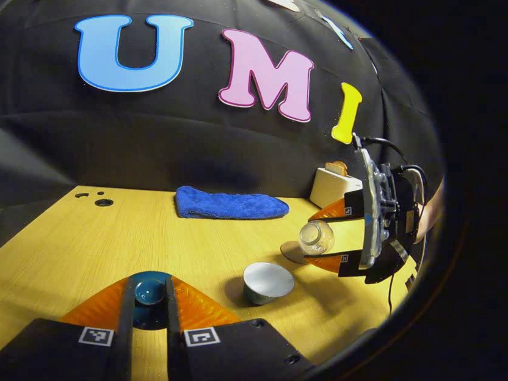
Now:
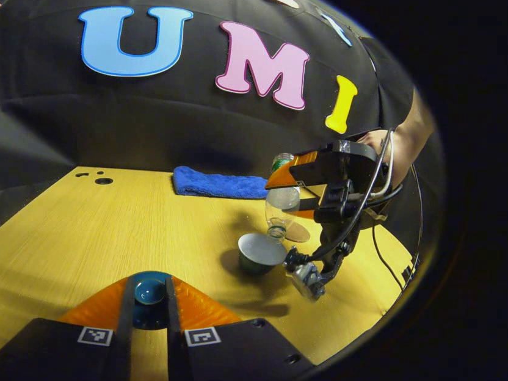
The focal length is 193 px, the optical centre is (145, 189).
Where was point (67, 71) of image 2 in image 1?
[64, 86]
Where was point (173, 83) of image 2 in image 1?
[174, 98]
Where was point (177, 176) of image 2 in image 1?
[180, 197]
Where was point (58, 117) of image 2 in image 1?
[57, 134]
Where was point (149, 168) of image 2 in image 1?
[150, 187]
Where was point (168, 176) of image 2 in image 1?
[171, 196]
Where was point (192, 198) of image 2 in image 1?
[195, 221]
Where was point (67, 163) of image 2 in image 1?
[67, 183]
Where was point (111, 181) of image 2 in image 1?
[111, 202]
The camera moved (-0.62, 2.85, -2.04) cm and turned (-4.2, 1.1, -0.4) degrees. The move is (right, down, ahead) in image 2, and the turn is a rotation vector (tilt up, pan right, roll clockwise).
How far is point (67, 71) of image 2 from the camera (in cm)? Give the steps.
Match in image 1: (64, 86)
Lens distortion: too large to triangulate
Estimated depth ≈ 43.8 cm
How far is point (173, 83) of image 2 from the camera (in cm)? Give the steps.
Match in image 1: (174, 98)
Lens distortion: too large to triangulate
Estimated depth ≈ 47.8 cm
